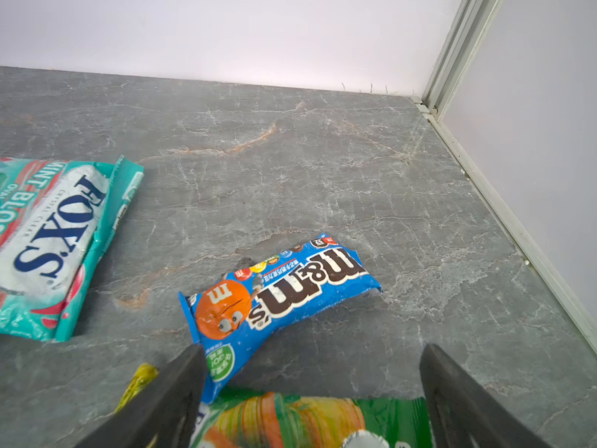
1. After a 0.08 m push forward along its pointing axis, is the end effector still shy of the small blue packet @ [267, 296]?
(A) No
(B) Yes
(A)
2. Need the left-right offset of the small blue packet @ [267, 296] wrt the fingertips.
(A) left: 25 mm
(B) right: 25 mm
(A)
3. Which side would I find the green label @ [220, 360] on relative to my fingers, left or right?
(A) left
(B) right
(A)
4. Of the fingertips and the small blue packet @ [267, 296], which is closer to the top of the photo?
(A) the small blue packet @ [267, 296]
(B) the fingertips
(A)
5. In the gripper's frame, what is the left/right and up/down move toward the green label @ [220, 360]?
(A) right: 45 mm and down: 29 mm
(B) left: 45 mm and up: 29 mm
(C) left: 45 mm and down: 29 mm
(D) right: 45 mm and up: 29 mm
(C)
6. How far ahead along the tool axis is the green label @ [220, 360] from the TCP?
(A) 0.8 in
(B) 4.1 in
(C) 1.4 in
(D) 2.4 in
(A)
